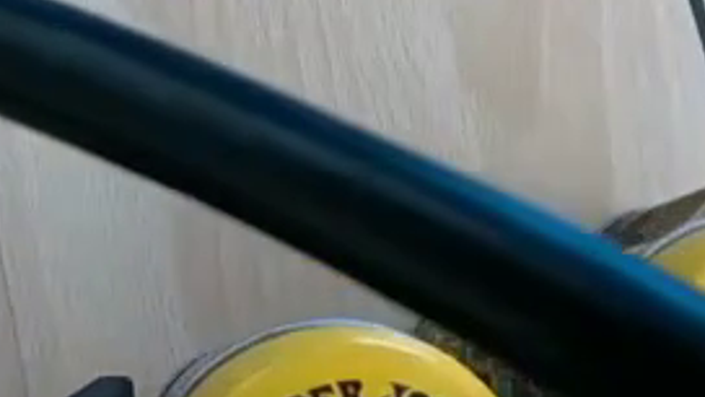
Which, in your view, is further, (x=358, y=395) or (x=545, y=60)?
(x=545, y=60)

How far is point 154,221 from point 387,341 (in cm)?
12.1

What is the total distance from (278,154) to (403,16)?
0.189 metres

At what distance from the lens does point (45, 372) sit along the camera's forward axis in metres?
0.191

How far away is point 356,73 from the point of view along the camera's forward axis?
22.3 cm

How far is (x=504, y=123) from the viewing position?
0.230m

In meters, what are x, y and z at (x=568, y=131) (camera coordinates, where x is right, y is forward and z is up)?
(0.057, 0.234, 0.017)

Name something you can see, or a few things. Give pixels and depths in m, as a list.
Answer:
- black rod [198, 125]: 0.047 m

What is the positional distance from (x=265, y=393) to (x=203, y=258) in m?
0.118

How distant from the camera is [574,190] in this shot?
0.757 ft

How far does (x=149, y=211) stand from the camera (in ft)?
0.667

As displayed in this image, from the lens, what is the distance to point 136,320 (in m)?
0.197

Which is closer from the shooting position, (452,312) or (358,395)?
(452,312)

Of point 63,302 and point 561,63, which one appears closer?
point 63,302

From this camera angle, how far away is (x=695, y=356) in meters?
0.046

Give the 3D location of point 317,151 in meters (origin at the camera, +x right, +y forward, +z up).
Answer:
(-0.002, 0.047, 0.003)

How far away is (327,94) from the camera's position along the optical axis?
0.723 feet
